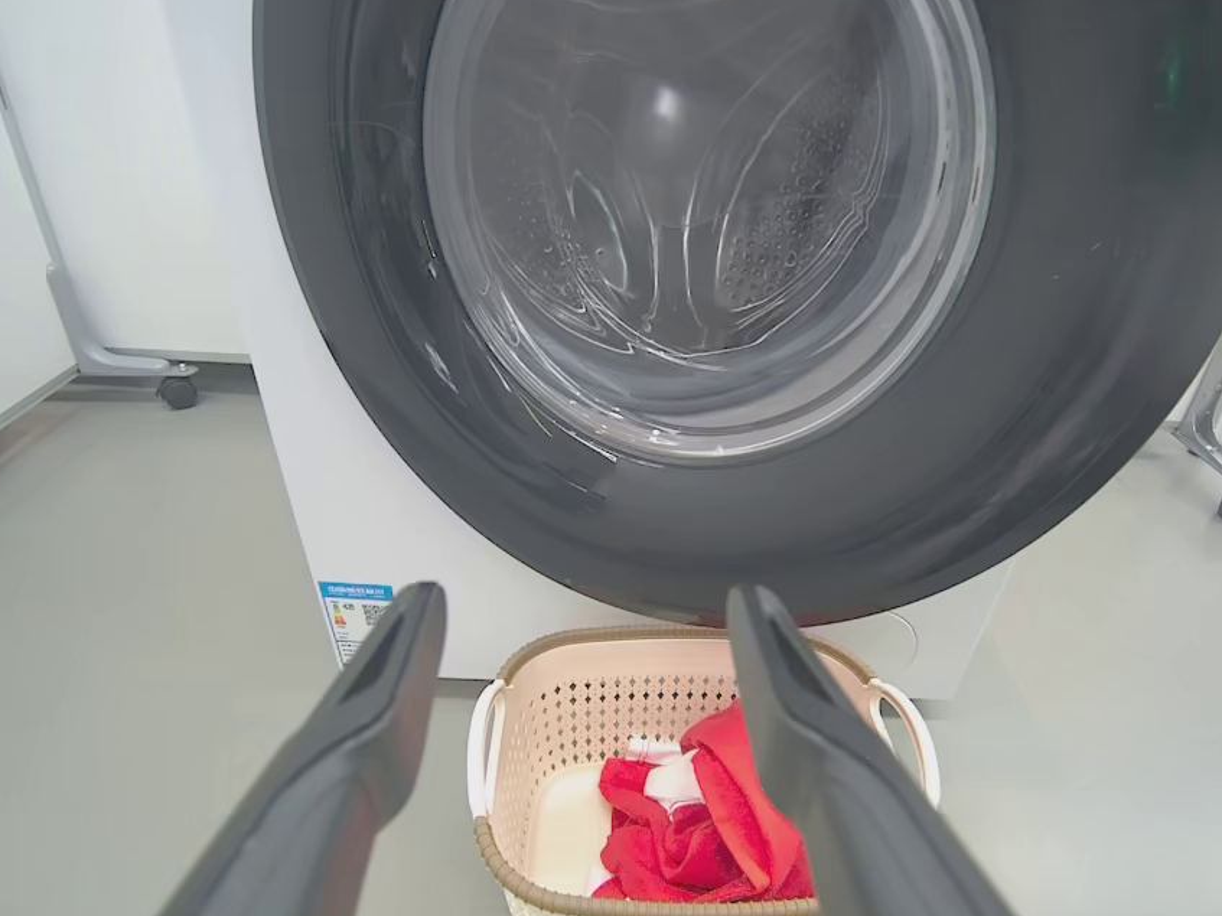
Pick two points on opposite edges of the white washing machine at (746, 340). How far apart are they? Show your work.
Real span ≈ 51.8 cm
Endpoints: (250, 340), (1212, 340)
Span in pixels = 1212 − 250 = 962 px
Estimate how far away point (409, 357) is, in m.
0.45
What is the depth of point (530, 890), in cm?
35.3
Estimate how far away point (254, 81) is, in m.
0.37
